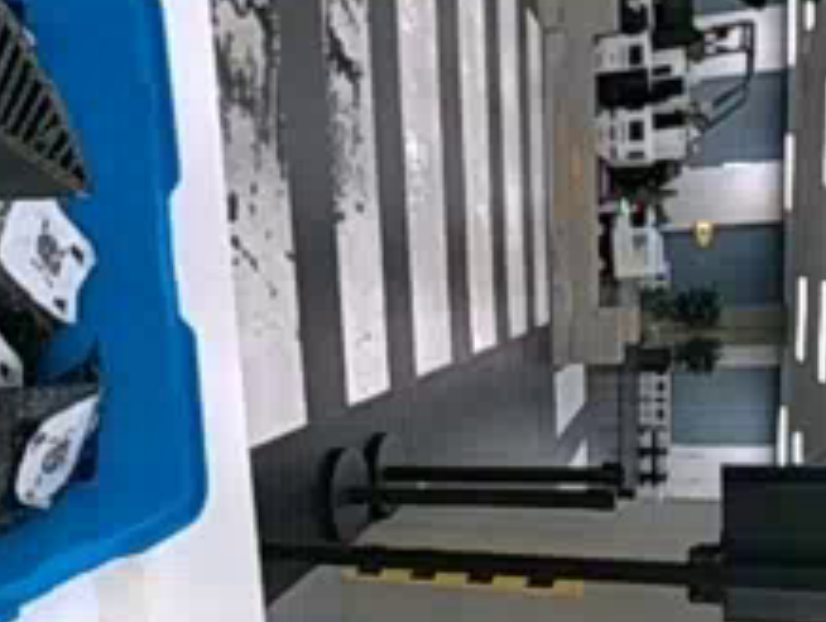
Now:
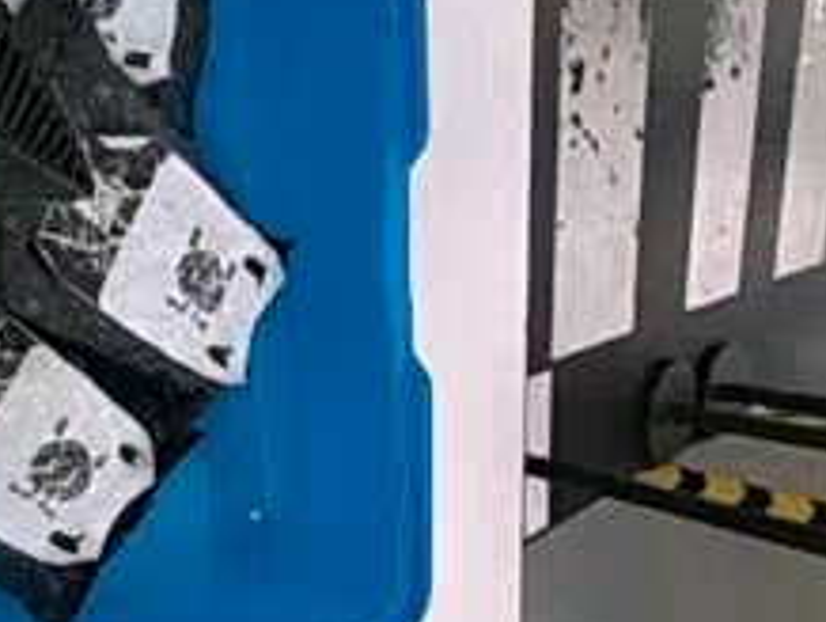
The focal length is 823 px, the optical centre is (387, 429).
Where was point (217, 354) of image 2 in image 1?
[58, 303]
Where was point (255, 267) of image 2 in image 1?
[76, 253]
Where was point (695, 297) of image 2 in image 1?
[355, 394]
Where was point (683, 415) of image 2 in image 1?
[361, 495]
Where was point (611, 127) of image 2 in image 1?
[266, 249]
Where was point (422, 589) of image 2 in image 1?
[201, 482]
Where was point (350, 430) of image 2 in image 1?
[140, 373]
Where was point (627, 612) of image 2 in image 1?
out of view
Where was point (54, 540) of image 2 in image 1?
out of view
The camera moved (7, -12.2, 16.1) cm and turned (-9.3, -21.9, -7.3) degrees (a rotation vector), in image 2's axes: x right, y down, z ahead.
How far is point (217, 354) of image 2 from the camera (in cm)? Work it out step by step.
Same point in image 1: (58, 303)
Lens distortion: small
Without the rotation = (58, 303) rotated by (9.3, 21.9, 7.3) degrees = (408, 154)
Parallax in y = 154 - 354 = -200 px
Pixels from centre = 154 - 429 = -275 px
Depth = (focal length · move down - pixels from centre · move ahead) / parallax = (823 · (-12.2) - (-275) · 16.1) / (-200) = (-10040.6 - (-4427.5)) / (-200) = -5613.1 / (-200) = 28.1 cm
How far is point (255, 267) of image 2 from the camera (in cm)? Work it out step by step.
Same point in image 1: (76, 253)
Lens distortion: small
Without the rotation = (76, 253) rotated by (9.3, 21.9, 7.3) degrees = (430, 103)
Parallax in x = 430 - 255 = 175 px
Pixels from centre = 430 - 387 = 43 px
Depth = (focal length · move right - pixels from centre · move ahead) / parallax = (823 · 7 - 43 · 16.1) / 175 = (5761 - 692.3) / 175 = 5068.7 / 175 = 29.0 cm
